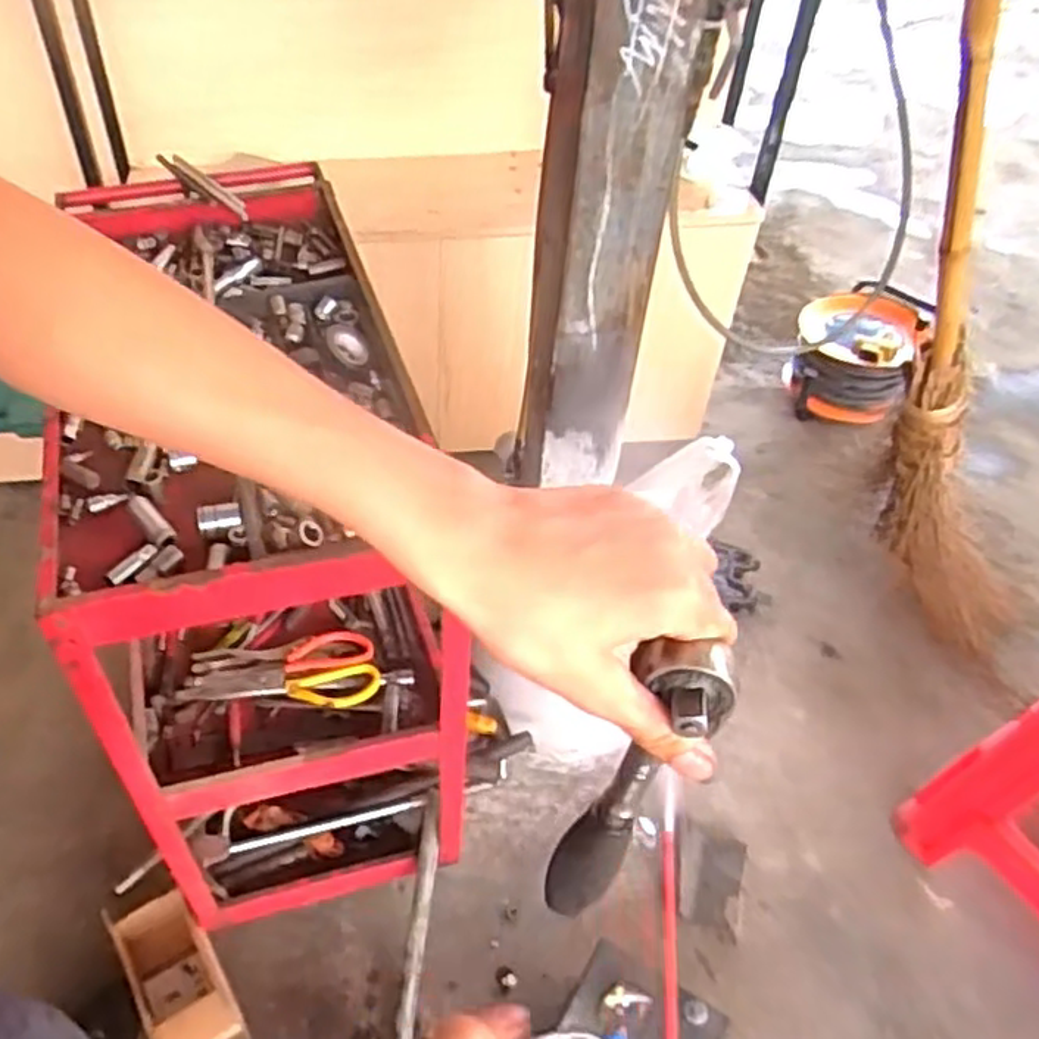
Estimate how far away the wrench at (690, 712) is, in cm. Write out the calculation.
Edges: (689, 641), (575, 916)
Physical size parallel to the image plane ~ 13.8 cm
Size in pixels = sqrt((689 - 575)**2 + (916 - 641)**2) = 298 px
Focal length ~ 890 px
Depth = focal length * physical size / size in pixels = 890 * 13.8 / 298 = 41.2 cm
